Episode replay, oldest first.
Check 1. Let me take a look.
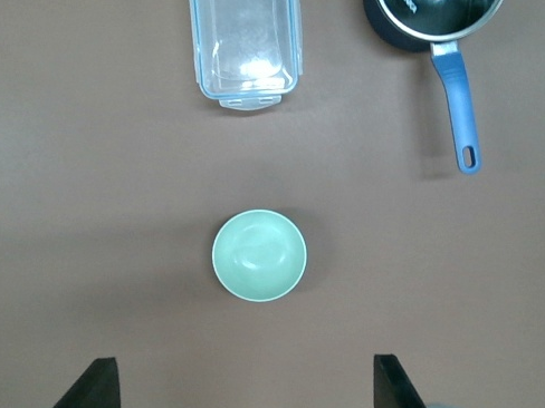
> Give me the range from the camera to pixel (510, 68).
62.7 cm
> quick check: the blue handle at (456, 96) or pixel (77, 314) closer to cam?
The blue handle at (456, 96)
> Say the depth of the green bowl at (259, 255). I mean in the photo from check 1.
65.7 cm
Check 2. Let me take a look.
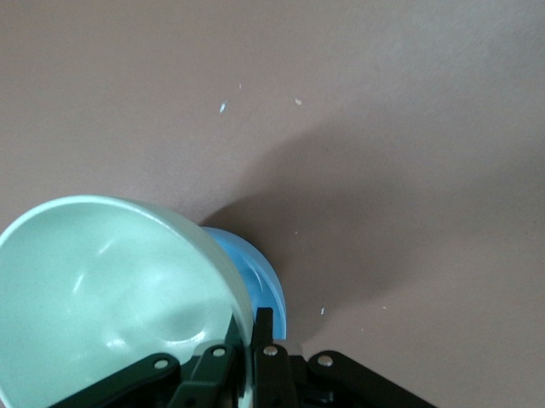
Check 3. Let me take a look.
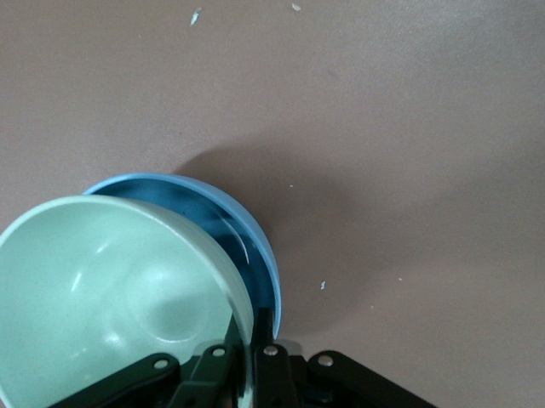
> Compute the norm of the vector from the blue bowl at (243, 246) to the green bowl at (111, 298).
7.5 cm
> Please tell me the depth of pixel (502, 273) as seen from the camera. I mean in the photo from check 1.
66.4 cm
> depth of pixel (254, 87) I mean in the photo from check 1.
57.1 cm
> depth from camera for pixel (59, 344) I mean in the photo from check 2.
16.2 cm
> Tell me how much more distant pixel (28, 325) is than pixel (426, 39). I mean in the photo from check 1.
12.9 cm
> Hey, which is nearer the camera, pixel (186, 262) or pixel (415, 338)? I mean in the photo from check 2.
Pixel (186, 262)
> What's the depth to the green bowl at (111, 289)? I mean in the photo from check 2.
17.7 cm
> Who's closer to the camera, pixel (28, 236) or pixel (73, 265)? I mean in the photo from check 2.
Pixel (28, 236)
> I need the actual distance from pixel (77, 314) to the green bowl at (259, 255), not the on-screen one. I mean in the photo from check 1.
30.1 cm
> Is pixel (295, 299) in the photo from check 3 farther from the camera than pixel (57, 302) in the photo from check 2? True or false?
True
